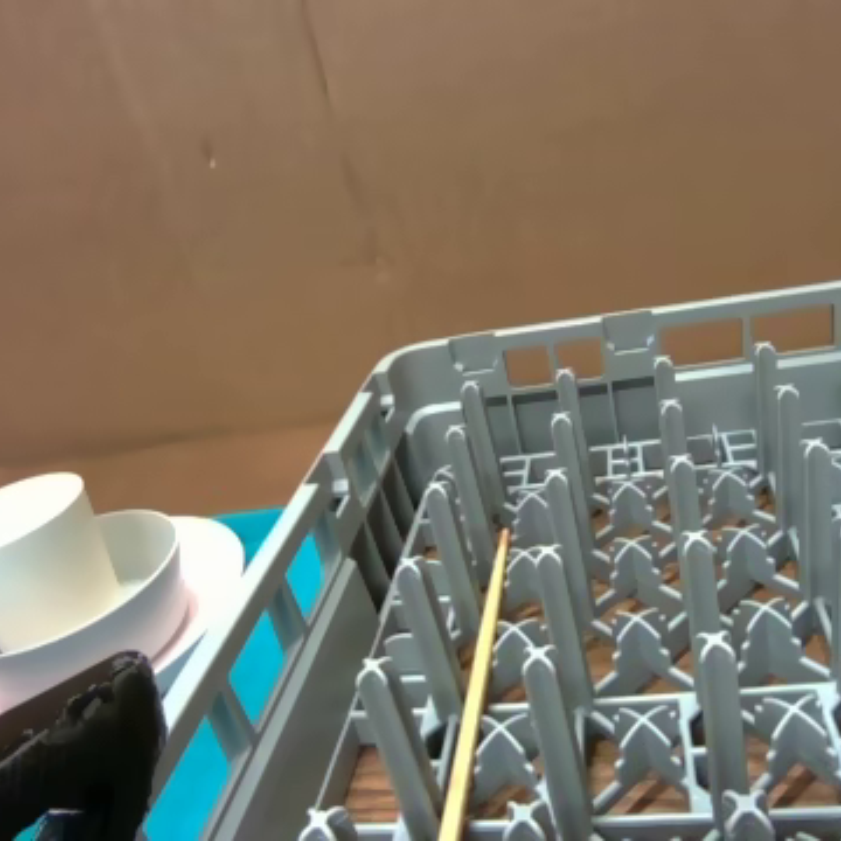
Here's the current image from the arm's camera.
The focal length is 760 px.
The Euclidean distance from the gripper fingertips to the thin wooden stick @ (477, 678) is 22.7 centimeters.
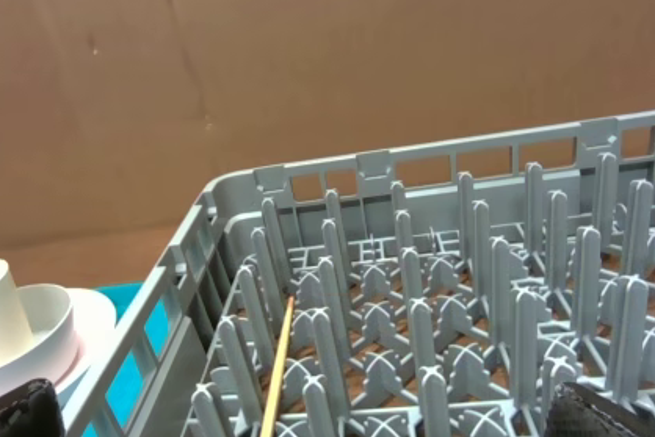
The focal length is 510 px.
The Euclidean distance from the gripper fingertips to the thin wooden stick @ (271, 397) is 22.7 centimeters.
